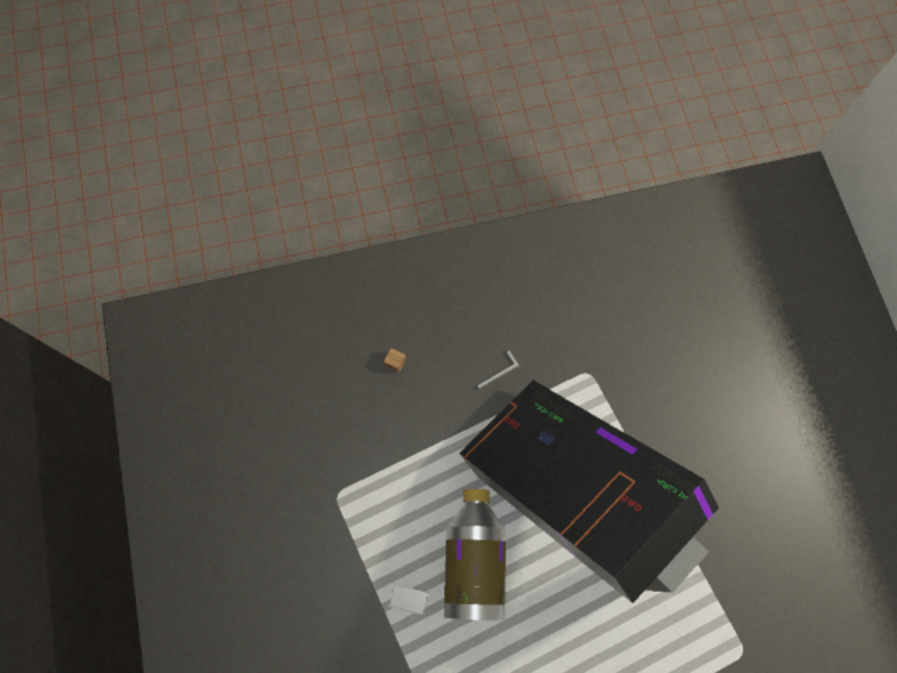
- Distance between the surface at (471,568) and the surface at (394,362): 25.9 centimeters
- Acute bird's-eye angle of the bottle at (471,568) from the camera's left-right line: 88°
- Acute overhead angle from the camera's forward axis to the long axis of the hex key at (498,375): 58°
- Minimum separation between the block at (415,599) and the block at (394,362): 24.7 centimeters
